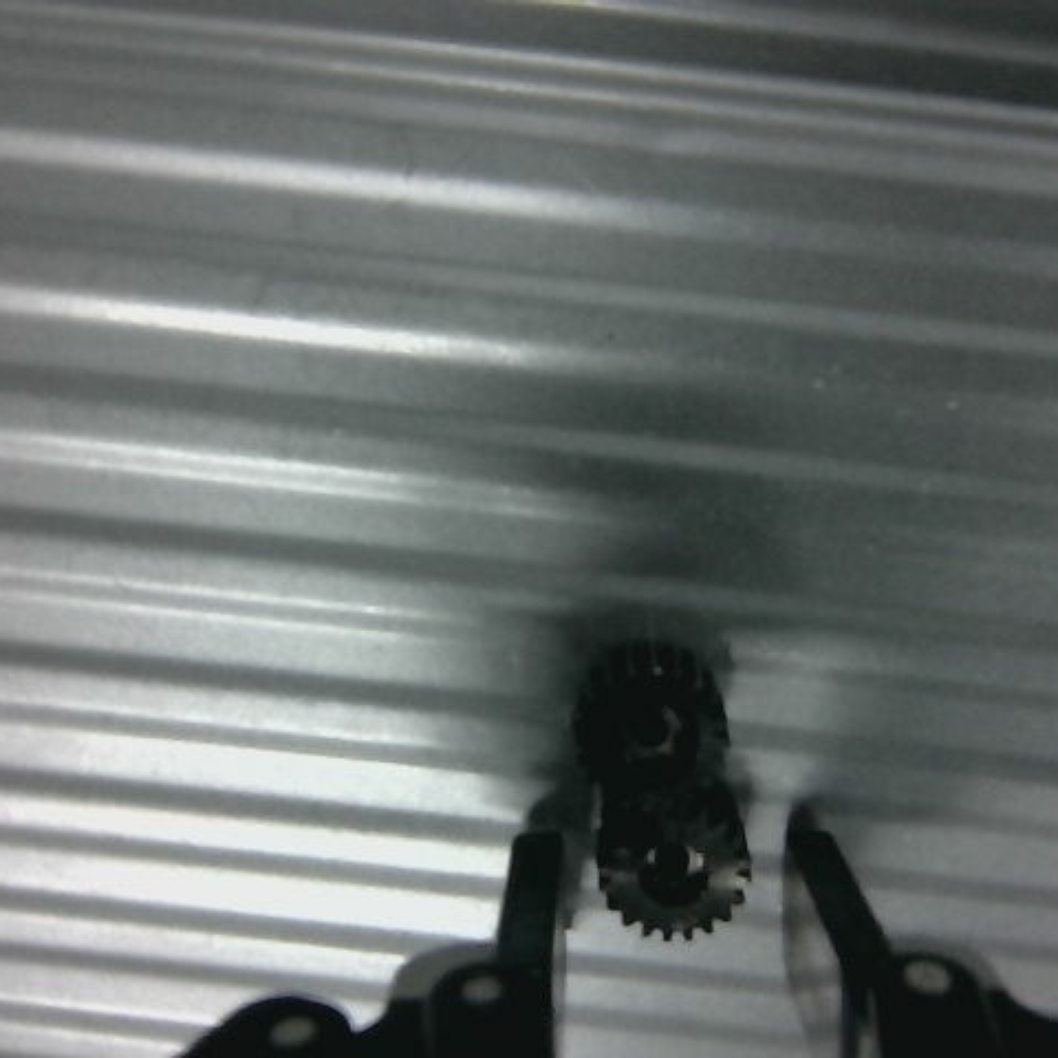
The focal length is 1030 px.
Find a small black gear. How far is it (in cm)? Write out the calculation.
Location: (671, 849)
Opposite edges: (599, 879), (746, 852)
Apparent size = sqrt((746 - 599)^2 + (879 - 852)^2) = 149 px
Actual size: about 2.1 cm
Distance from the camera = focal length * actual size / apparent size = 1030 * 2.1 / 149 = 14.5 cm
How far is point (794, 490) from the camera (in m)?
0.142
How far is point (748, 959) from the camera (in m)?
0.158
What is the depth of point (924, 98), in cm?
13.1
